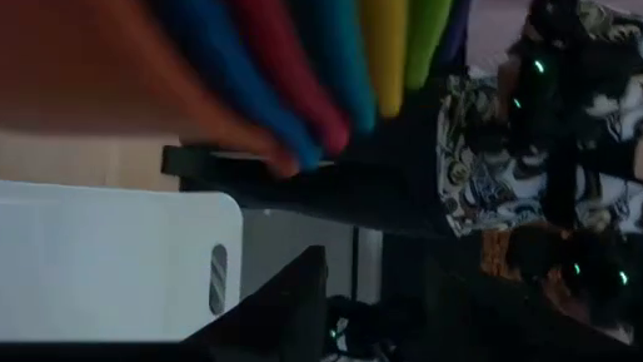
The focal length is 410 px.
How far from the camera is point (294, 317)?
0.07 meters

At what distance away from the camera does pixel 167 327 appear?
0.945ft

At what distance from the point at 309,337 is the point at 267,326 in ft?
0.06

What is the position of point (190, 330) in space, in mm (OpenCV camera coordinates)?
(-98, 112, 306)

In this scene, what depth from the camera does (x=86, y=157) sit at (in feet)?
1.02

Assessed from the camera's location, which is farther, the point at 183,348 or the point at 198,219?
the point at 198,219

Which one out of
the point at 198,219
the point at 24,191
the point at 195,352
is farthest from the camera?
the point at 198,219

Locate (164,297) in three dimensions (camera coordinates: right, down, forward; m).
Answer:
(-0.111, 0.083, 0.289)

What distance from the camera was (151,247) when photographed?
0.29 meters

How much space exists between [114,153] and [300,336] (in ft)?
1.02

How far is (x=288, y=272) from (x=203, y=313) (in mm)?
263

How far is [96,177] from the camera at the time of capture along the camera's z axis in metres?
0.32

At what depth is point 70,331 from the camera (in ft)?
0.78

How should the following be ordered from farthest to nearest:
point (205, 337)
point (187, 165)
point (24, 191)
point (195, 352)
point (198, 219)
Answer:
point (187, 165)
point (198, 219)
point (24, 191)
point (205, 337)
point (195, 352)

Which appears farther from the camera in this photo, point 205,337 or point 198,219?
point 198,219

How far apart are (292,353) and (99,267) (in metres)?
0.23

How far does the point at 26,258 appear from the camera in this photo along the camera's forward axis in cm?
22.5

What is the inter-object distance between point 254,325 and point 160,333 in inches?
10.14

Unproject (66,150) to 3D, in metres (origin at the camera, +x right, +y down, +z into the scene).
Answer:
(-0.183, -0.021, 0.301)

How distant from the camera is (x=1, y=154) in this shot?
0.881 ft

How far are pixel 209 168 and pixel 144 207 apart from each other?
117mm

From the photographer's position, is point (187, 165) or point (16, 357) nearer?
point (16, 357)

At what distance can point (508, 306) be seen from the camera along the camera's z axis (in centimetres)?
6.8
